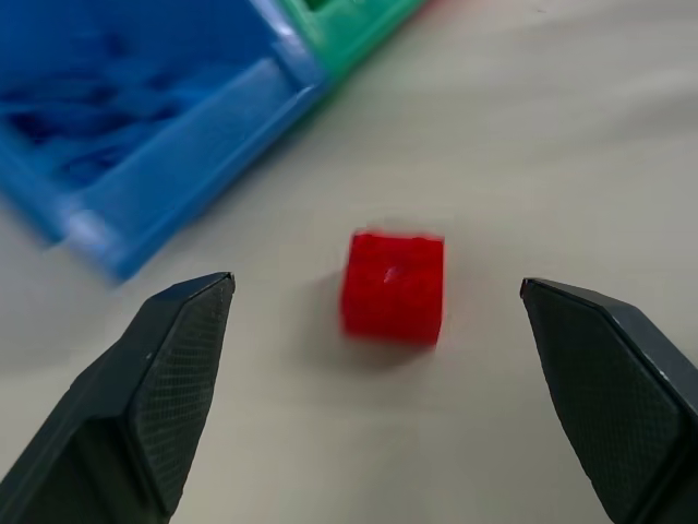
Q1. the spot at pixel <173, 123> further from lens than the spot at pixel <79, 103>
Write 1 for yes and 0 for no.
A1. 0

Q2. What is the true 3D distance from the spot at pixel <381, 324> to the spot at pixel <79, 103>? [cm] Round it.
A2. 20

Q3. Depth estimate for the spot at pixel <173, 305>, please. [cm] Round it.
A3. 7

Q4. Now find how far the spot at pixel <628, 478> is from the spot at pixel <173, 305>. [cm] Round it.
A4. 8

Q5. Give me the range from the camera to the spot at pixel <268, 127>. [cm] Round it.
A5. 18

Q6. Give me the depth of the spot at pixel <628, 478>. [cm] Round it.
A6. 6

